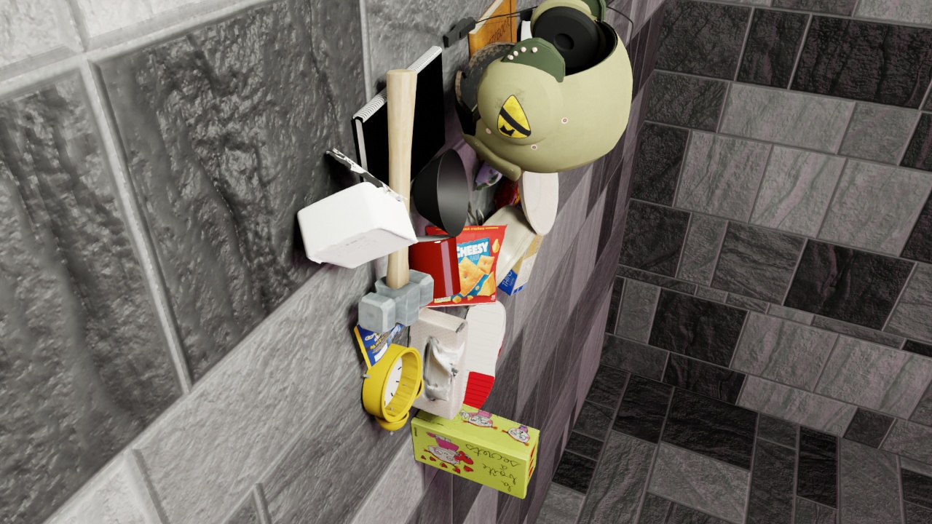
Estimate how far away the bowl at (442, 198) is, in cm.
95.1
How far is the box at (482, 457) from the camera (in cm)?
121.0
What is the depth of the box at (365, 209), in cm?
73.3
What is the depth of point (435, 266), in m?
0.949
